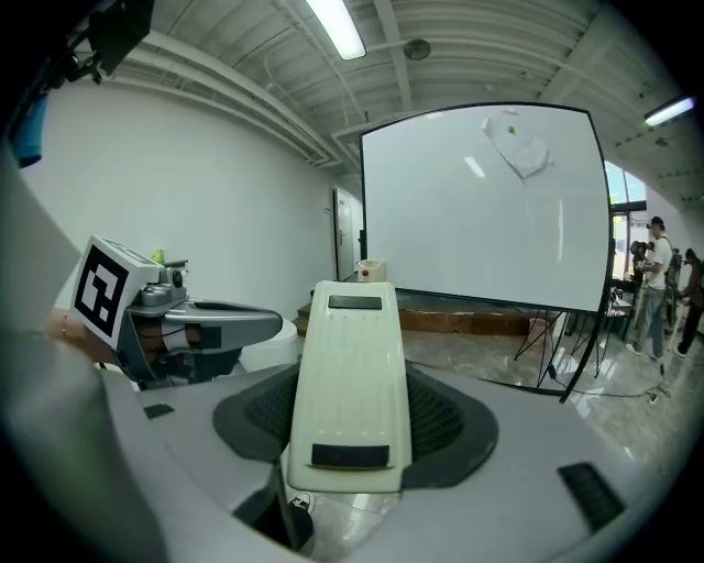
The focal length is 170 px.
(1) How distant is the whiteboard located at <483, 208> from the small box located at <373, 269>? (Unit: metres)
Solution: 0.561 metres
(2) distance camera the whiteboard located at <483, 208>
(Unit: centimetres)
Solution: 54.7 centimetres
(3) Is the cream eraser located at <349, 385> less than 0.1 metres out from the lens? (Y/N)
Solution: Y
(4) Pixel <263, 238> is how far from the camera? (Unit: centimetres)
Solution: 184.0 centimetres
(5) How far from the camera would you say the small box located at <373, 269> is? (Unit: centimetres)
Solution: 80.9 centimetres
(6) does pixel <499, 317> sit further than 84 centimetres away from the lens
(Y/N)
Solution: Y
